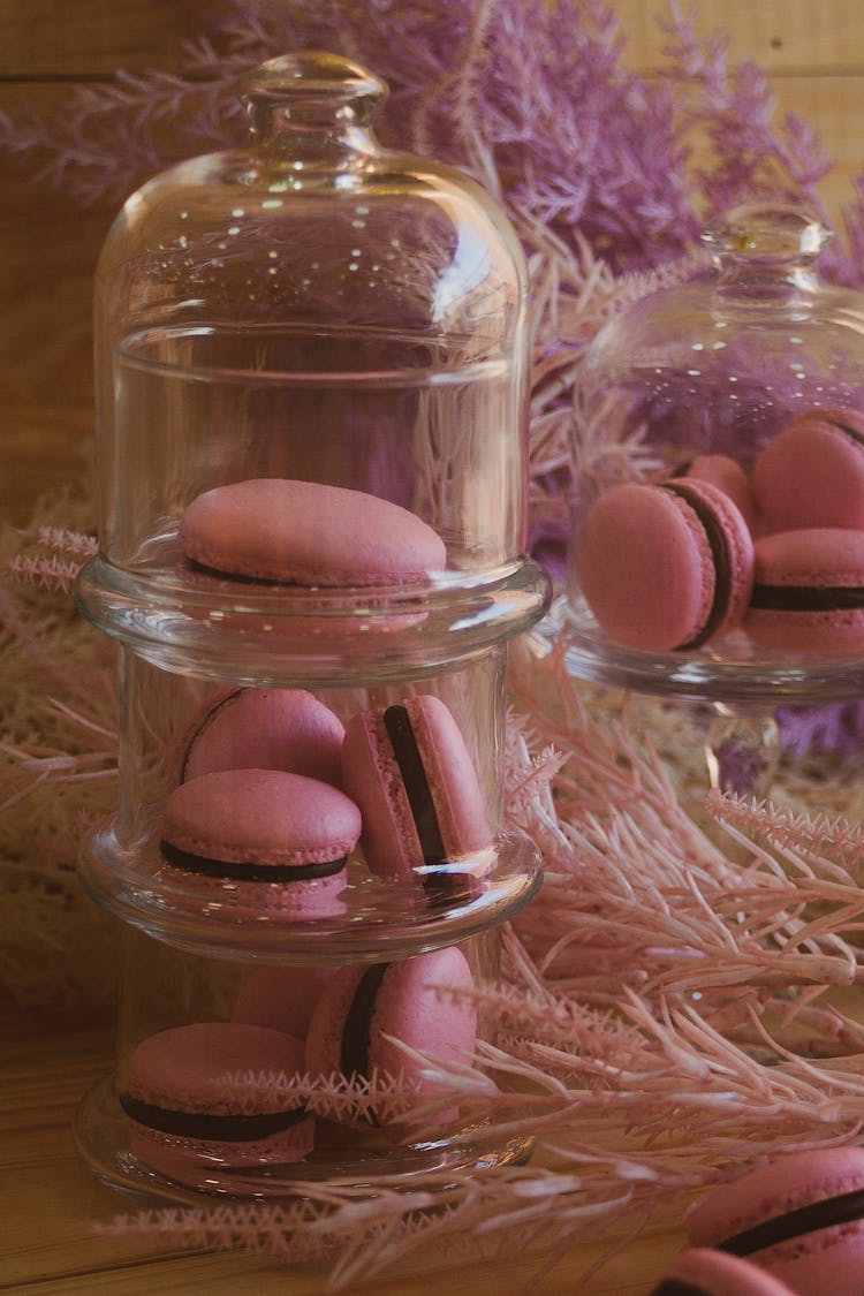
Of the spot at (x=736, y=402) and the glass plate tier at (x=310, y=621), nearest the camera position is the glass plate tier at (x=310, y=621).
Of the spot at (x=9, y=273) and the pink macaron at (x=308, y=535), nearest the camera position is the pink macaron at (x=308, y=535).
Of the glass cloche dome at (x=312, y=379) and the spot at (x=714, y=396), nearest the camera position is the glass cloche dome at (x=312, y=379).
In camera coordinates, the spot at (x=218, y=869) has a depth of 512 mm.
